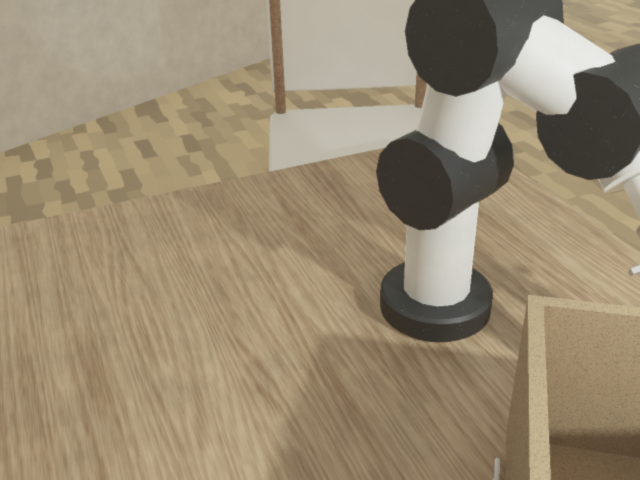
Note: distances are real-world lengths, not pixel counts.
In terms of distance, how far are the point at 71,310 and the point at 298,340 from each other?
0.985ft

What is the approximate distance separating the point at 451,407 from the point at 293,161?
1.02m

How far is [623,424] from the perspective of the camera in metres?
0.67

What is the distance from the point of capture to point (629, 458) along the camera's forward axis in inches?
27.20

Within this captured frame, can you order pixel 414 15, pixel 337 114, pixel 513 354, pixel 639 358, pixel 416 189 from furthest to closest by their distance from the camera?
pixel 337 114 > pixel 513 354 > pixel 416 189 > pixel 414 15 > pixel 639 358

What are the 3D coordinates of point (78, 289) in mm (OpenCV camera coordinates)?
(-322, 66, 957)

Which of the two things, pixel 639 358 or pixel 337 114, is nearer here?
pixel 639 358

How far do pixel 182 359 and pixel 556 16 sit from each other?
54.2 centimetres

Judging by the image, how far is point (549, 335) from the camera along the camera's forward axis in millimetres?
641

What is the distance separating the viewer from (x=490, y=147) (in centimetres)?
76.9

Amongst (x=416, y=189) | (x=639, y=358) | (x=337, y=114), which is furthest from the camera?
(x=337, y=114)

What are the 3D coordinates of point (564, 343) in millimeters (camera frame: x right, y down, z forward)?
(219, 93, 642)

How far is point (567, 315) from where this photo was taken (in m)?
0.63

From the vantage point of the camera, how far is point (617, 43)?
3884 mm

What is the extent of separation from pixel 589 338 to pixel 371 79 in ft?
4.55

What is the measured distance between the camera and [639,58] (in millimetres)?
679

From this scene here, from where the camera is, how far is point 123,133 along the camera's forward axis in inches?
118.76

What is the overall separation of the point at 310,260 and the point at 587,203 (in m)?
1.69

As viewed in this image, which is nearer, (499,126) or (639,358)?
(639,358)

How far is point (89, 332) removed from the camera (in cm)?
88.0

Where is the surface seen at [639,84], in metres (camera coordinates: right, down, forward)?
(0.288, -0.140, 0.647)

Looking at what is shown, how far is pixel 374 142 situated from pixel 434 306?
3.201 ft

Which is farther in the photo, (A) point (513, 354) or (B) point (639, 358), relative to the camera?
(A) point (513, 354)
